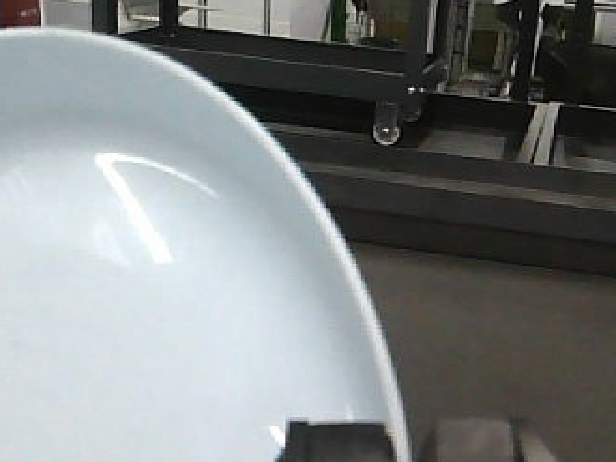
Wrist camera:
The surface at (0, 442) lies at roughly 17.2 cm from the camera.
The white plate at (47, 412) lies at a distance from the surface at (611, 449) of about 60.7 cm.
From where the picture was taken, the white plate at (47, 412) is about 17.1 cm away.
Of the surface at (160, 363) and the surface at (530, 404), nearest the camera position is the surface at (160, 363).
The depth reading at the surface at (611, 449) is 69.3 cm.
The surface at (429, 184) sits 111.6 cm from the camera.
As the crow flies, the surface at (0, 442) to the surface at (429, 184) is 97.0 cm.
